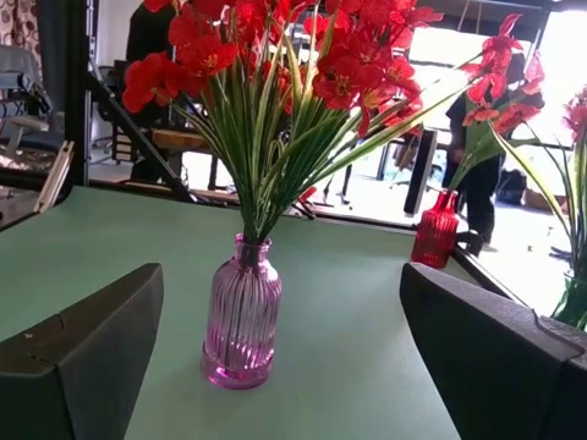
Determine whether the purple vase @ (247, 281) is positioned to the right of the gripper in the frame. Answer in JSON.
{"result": false}
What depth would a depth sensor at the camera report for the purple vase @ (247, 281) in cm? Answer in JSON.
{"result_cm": 32.1}
